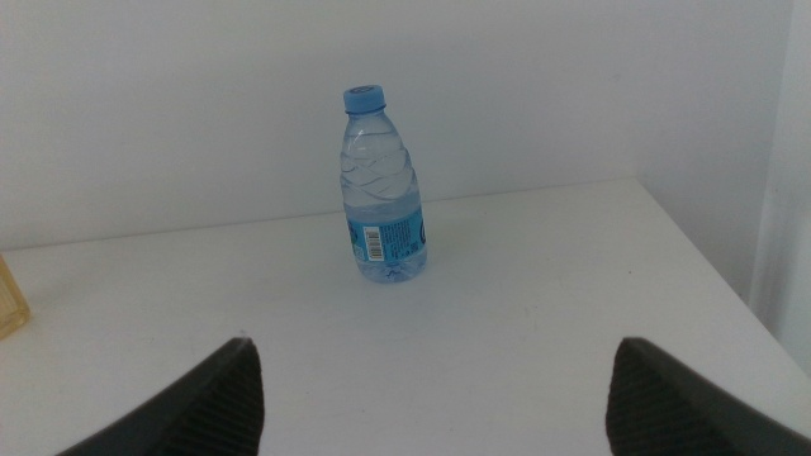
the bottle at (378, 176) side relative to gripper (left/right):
Left
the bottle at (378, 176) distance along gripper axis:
337 mm
